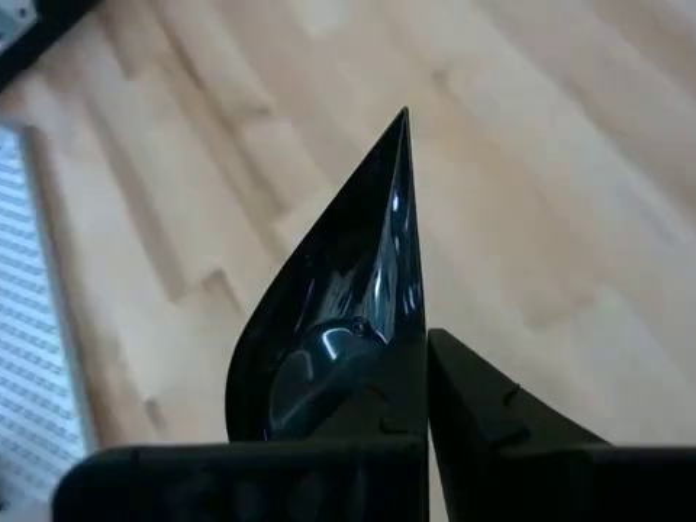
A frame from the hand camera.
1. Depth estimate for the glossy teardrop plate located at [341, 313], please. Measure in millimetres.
122 mm.
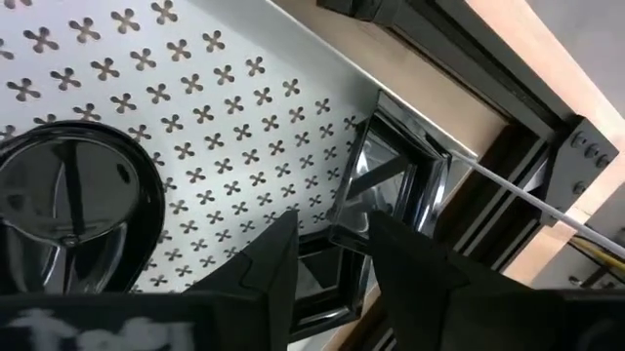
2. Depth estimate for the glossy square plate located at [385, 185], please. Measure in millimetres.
152 mm.
